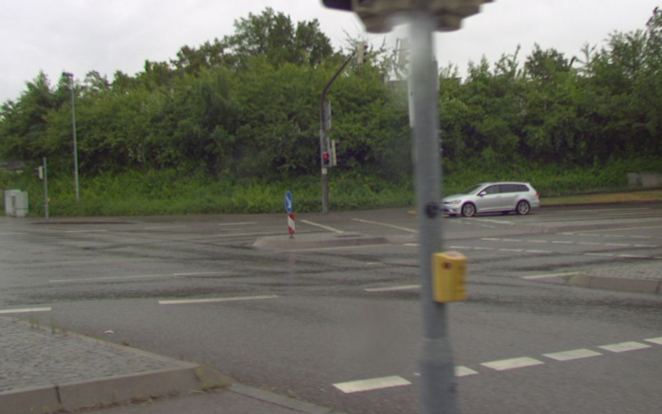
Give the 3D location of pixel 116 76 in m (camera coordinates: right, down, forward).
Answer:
(-17.67, -10.46, 57.27)

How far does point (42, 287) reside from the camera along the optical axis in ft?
37.1

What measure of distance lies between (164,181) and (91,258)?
24043mm

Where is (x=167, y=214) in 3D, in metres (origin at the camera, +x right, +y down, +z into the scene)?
(-8.62, 0.36, 36.89)

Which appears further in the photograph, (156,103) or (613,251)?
(156,103)

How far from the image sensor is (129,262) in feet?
49.3

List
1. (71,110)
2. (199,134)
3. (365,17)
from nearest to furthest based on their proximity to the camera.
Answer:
(365,17) → (199,134) → (71,110)

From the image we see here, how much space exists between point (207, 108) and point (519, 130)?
62.1ft

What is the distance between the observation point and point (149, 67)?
59604mm

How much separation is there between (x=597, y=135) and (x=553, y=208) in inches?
401

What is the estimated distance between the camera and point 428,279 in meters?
11.5

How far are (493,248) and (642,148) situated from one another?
98.3ft

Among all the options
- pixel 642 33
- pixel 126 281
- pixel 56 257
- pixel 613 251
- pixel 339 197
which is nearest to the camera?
pixel 126 281

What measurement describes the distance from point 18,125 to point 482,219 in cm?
3462

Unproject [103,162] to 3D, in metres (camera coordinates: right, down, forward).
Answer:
(-14.08, -2.69, 43.40)

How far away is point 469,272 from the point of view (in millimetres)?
12371

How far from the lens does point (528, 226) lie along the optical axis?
69.7 feet

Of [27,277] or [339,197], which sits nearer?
[27,277]

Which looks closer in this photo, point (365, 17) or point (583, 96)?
point (365, 17)

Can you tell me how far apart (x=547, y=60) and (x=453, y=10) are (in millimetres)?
43557

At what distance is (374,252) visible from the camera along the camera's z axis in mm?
16318

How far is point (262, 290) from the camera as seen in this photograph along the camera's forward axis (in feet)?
34.6

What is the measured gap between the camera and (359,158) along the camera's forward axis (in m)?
41.5
